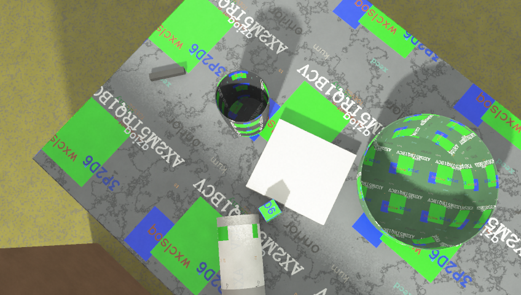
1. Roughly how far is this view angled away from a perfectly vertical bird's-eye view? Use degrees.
10°
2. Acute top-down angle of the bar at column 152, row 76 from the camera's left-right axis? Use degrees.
12°
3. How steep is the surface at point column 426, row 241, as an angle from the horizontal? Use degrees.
74°
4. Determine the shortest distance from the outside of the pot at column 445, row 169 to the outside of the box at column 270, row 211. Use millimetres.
121 millimetres
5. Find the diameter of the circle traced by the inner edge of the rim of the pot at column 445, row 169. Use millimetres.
198 millimetres
